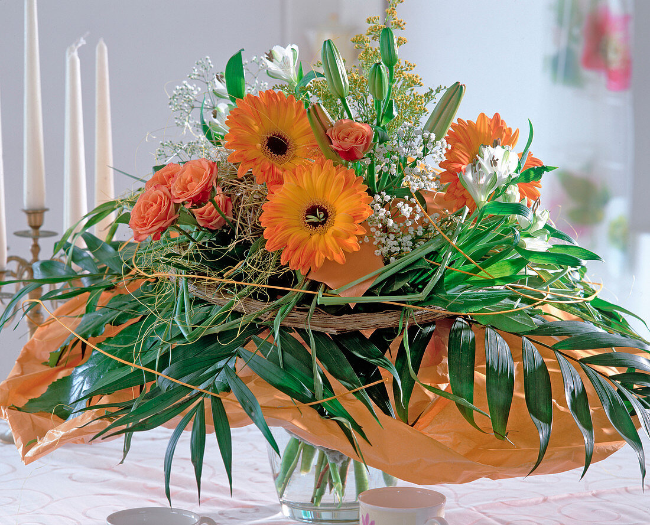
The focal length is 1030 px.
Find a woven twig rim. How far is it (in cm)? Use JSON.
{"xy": [318, 315], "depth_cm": 89.7}
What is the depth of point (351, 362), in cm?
90.0
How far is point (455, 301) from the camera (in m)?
0.876
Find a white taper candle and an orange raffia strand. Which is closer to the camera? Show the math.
White taper candle: at (73, 143), depth: about 135.1 cm
Orange raffia strand: at (181, 382), depth: about 85.9 cm
Compare the depths: 85.9 < 135.1
Closer to the camera: orange raffia strand
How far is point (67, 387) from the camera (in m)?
0.990
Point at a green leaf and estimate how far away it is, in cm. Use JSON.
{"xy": [537, 394], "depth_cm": 86.3}
